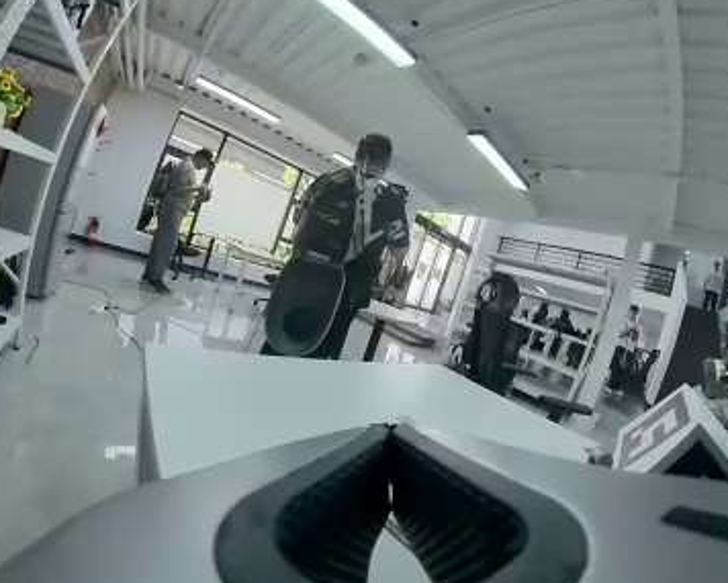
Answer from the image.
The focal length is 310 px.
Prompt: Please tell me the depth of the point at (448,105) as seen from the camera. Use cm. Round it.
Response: Approximately 250 cm

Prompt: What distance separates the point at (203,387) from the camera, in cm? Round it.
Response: Approximately 39 cm

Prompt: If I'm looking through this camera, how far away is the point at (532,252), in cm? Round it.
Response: Approximately 430 cm

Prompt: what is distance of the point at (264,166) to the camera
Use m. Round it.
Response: Approximately 4.40 m

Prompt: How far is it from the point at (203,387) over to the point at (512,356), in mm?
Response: Approximately 2479 mm

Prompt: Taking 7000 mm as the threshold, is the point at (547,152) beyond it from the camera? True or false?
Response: False

